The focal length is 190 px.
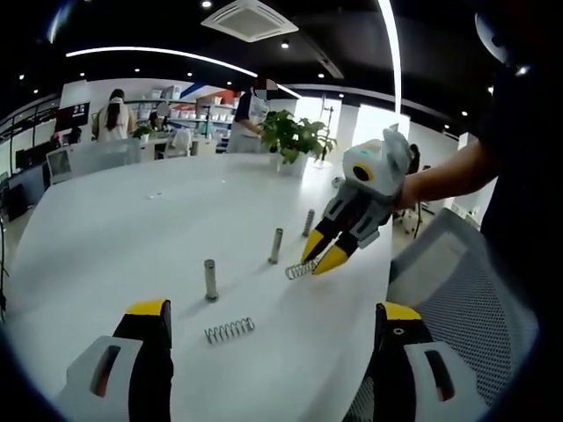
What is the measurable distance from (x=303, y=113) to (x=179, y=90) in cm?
362.2

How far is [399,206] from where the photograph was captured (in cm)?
22.6

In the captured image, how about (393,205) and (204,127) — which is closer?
(393,205)

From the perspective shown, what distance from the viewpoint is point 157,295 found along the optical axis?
18.0 centimetres

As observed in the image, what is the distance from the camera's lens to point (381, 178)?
0.18 metres

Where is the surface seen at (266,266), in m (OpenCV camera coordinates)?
(-0.017, 0.075, 0.277)

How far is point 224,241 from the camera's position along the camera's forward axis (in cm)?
31.7

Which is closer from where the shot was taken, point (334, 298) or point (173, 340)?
point (173, 340)

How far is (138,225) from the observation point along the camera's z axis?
11.92 inches

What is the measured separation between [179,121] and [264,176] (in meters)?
4.34

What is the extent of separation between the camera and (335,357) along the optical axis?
5.87 inches

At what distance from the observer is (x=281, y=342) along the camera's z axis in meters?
0.16

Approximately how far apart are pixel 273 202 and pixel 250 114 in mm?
1224

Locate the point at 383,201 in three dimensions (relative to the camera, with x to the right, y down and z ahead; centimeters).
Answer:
(13.5, -2.0, 20.9)

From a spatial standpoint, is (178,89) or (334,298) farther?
(178,89)

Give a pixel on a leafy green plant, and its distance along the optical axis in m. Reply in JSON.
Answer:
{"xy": [295, 135], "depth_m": 0.821}

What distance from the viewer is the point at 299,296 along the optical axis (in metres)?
0.23

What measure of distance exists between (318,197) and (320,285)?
0.43 m
